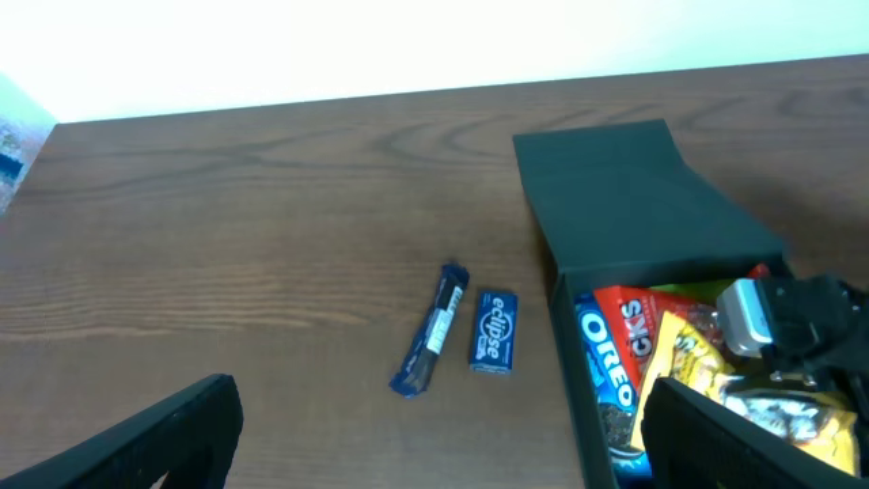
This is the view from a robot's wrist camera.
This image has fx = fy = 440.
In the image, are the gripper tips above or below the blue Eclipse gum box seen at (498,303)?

Below.

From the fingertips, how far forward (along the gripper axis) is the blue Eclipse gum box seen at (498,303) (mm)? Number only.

303

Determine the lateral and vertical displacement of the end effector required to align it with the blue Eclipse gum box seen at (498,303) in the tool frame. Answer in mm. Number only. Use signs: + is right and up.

(62, -177)

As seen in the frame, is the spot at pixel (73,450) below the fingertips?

Yes.

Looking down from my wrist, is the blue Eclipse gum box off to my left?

No.

